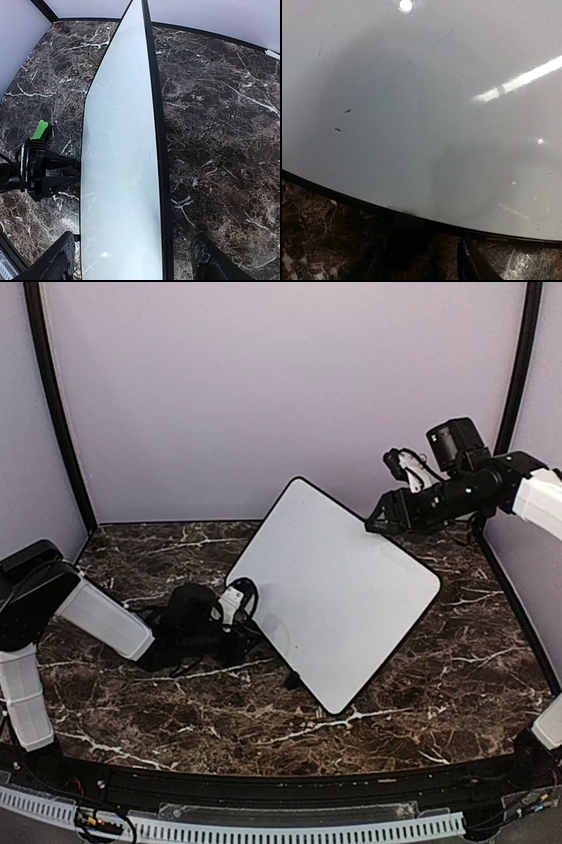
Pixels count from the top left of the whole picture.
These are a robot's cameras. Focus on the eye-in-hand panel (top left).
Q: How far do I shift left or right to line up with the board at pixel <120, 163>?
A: 0.5 inches left
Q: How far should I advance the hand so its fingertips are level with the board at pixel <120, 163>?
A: 3.9 inches
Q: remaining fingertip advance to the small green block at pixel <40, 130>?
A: 14.5 inches
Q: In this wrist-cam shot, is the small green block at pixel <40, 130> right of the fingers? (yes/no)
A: no
